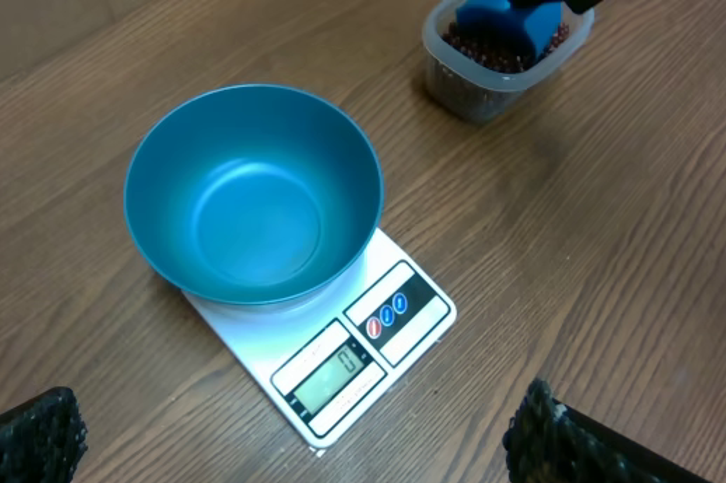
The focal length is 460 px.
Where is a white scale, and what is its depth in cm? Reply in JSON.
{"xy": [325, 347], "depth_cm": 33.2}
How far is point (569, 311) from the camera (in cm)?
37.0
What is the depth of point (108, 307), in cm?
36.3
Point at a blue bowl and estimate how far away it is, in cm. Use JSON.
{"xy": [254, 182], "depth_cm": 36.9}
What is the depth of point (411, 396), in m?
0.338
